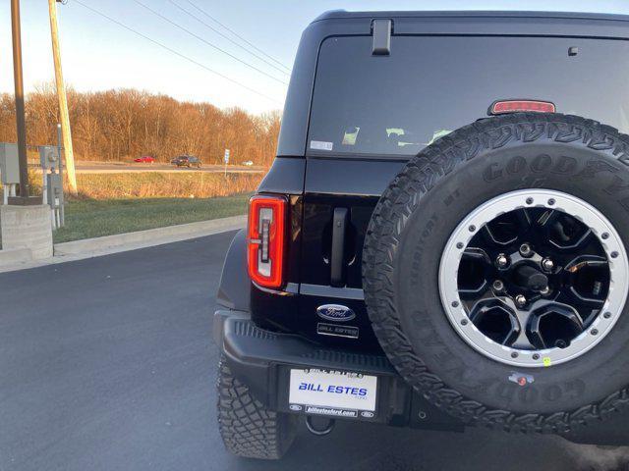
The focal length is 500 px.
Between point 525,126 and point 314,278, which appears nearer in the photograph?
point 525,126

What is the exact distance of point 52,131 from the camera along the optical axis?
168ft

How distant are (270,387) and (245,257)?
2.64 feet

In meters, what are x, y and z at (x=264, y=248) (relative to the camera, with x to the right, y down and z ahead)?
(-0.21, 0.06, 2.09)

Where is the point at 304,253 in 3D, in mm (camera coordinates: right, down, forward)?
(-42, 75, 2061)

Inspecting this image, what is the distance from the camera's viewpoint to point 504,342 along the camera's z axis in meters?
1.70

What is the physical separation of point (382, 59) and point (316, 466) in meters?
2.00

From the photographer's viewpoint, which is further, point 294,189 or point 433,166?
point 294,189

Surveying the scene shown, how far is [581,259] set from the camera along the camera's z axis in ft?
5.55

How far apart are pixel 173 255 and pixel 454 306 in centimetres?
701

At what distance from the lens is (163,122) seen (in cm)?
6862

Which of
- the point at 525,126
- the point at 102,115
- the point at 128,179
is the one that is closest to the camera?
the point at 525,126

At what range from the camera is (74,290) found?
19.0ft

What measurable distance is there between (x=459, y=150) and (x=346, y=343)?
895 millimetres

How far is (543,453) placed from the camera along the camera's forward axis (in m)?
2.69

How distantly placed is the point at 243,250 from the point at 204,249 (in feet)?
20.7

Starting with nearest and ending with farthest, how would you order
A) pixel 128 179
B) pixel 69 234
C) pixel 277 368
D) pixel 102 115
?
pixel 277 368 < pixel 69 234 < pixel 128 179 < pixel 102 115

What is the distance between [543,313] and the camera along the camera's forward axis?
67.2 inches

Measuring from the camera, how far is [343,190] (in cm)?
200

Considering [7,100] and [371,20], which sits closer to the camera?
[371,20]

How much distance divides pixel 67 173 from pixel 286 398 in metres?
17.4

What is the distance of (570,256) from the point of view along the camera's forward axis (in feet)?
5.61

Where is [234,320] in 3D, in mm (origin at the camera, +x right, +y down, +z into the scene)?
(-359, 381, 2254)
